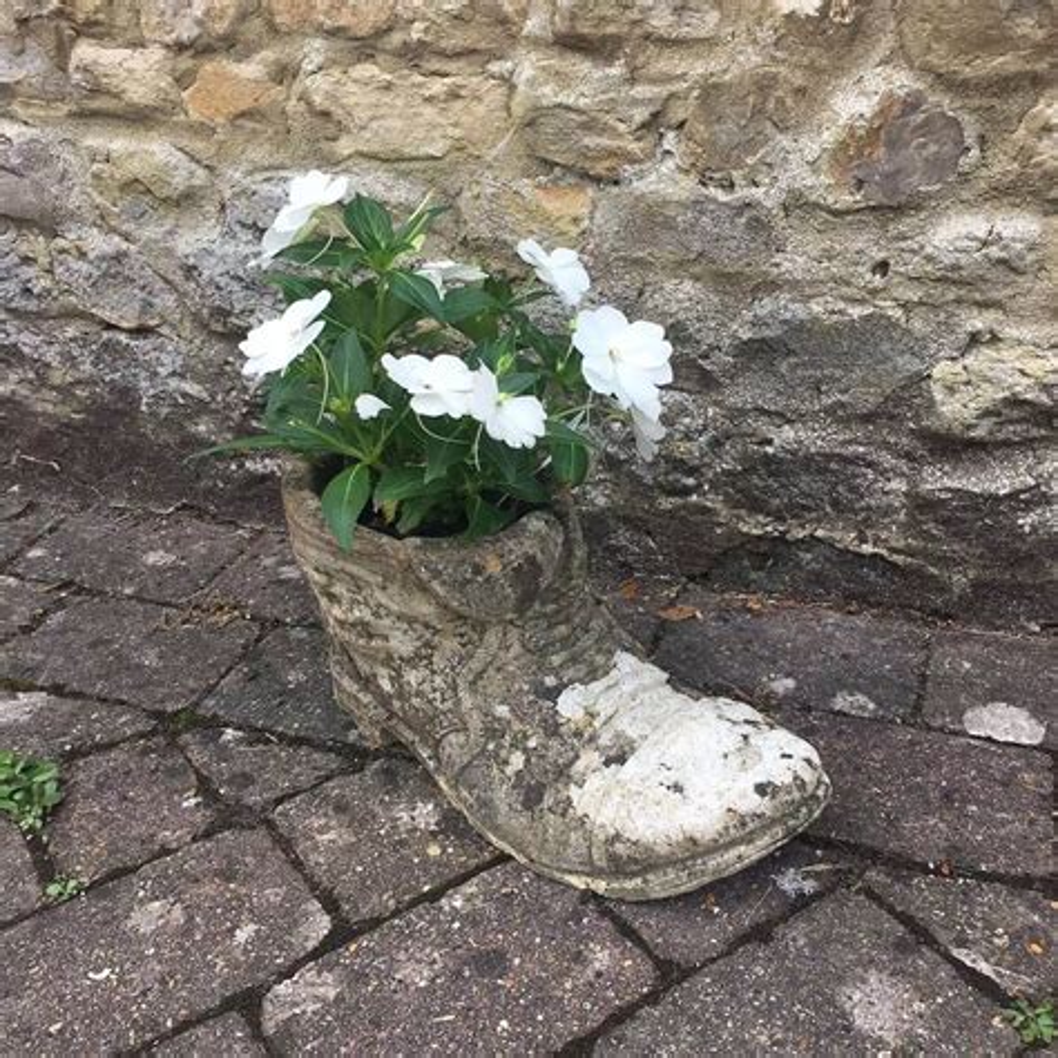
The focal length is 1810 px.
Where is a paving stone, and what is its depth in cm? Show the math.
Pixel: (797, 657)
Opposite edges: (661, 641), (920, 672)
Size in the image = √((920 − 661)² + (672 − 641)²) = 261 px
Actual size ≈ 16.4 cm
Distance from the camera = focal length × actual size ÷ size in the image = 1810 × 16.4 ÷ 261 = 113.7 cm
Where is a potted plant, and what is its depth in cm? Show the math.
Pixel: (496, 554)
Opposite edges: (295, 179), (670, 889)
Size in the image = √((670 − 295)² + (889 − 179)²) = 803 px
Actual size ≈ 42.9 cm
Distance from the camera = focal length × actual size ÷ size in the image = 1810 × 42.9 ÷ 803 = 96.7 cm
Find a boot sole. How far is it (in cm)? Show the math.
Pixel: (668, 871)
Opposite edges: (494, 844), (820, 813)
Size in the image = √((820 − 494)² + (844 − 813)²) = 327 px
Actual size ≈ 16.7 cm
Distance from the camera = focal length × actual size ÷ size in the image = 1810 × 16.7 ÷ 327 = 92.4 cm
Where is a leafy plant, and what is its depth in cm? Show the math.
Pixel: (434, 369)
Opposite edges: (273, 320), (652, 445)
Size in the image = √((652 − 273)² + (445 − 320)²) = 399 px
Actual size ≈ 21.2 cm
Distance from the camera = focal length × actual size ÷ size in the image = 1810 × 21.2 ÷ 399 = 96.2 cm
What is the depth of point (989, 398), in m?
1.092
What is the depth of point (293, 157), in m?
1.191
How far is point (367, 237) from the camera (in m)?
0.953
